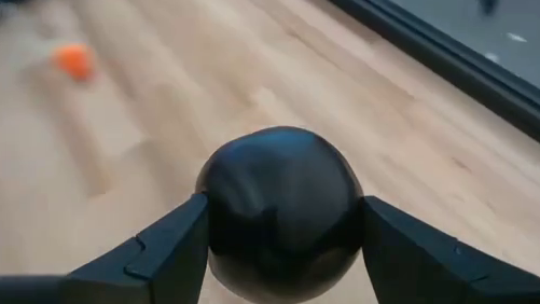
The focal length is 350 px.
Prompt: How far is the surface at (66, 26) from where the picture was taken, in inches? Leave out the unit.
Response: 16

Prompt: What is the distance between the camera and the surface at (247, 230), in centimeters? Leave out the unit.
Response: 10

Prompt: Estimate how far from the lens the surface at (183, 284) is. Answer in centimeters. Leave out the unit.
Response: 8

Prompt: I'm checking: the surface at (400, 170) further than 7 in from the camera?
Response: Yes.

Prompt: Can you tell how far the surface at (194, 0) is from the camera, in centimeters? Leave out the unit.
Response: 42

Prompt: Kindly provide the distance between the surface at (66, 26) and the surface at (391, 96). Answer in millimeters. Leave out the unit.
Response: 383

